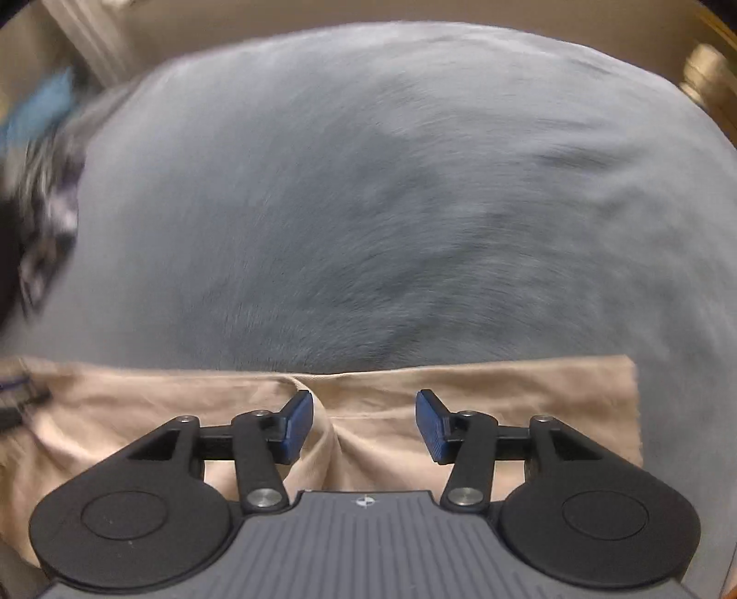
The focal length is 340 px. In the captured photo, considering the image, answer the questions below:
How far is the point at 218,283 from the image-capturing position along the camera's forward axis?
27.5 centimetres

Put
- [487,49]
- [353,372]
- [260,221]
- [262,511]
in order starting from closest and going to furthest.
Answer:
[262,511], [353,372], [260,221], [487,49]

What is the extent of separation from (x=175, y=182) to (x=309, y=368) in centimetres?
27.4

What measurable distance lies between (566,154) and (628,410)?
0.250 metres

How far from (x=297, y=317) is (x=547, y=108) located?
0.359m

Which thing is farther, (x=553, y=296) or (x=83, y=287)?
(x=83, y=287)

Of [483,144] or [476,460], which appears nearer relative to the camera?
[476,460]

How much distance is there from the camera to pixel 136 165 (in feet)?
1.193

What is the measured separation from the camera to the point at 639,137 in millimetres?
287

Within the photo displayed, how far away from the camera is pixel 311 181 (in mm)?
300

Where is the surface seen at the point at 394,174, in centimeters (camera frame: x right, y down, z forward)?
(2.4, -12.6, 29.1)

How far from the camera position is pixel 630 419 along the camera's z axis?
0.192 metres

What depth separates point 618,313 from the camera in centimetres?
22.6

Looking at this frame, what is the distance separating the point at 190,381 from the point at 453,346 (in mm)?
194

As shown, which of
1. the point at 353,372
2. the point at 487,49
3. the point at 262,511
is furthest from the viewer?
the point at 487,49

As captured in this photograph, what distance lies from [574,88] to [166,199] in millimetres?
521

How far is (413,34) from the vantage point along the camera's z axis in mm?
395

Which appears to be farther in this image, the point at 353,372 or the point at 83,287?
the point at 83,287

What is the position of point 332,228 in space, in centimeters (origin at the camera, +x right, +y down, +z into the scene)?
(-2.8, -7.2, 27.8)

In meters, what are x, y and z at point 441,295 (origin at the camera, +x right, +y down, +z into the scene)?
(0.054, -0.016, 0.248)

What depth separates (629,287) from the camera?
23.1 cm

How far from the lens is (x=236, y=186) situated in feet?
1.023

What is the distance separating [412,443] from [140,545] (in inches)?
6.26
